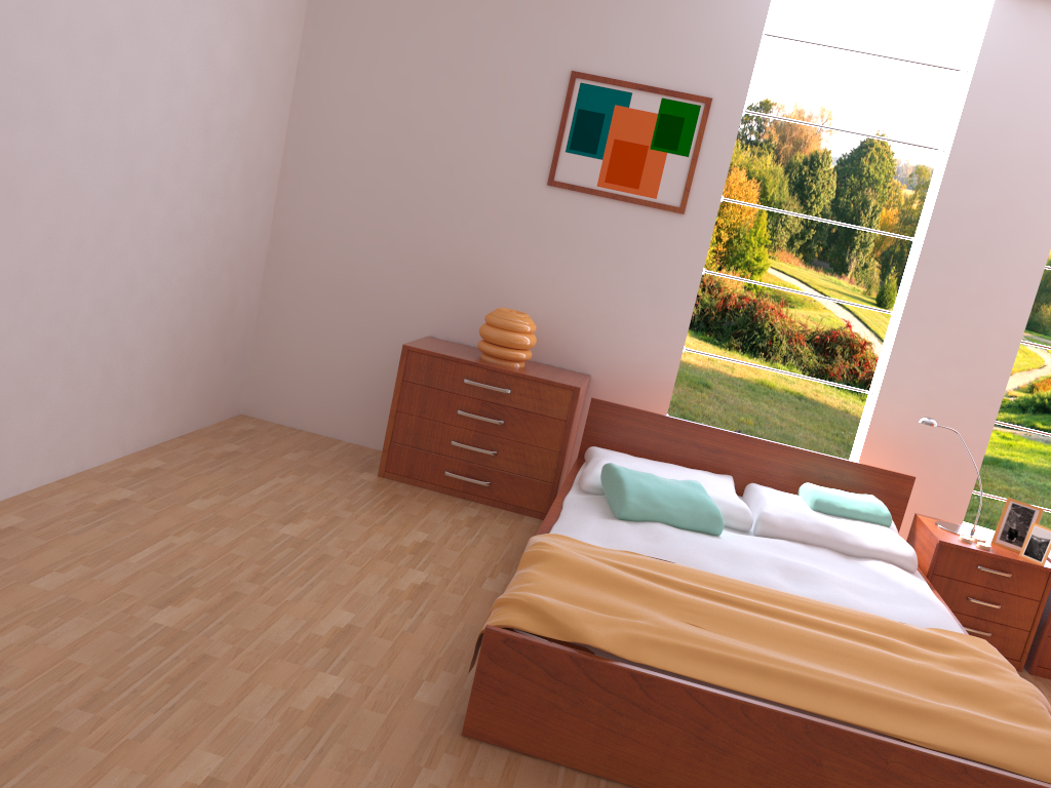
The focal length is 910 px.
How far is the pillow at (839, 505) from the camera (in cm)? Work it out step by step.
Endpoints: (798, 494), (890, 513)
Actual span ≈ 38.6 cm
Span in the image = √((890 − 798)² + (513 − 494)²) = 94 px
Depth = focal length × actual span / span in the image = 910 × 38.6 / 94 = 373.7 cm
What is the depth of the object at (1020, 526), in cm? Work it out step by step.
Endpoints: (1025, 503), (1009, 549)
Actual span ≈ 19.3 cm
Span in the image = √((1025 − 1009)² + (549 − 503)²) = 49 px
Depth = focal length × actual span / span in the image = 910 × 19.3 / 49 = 358.4 cm
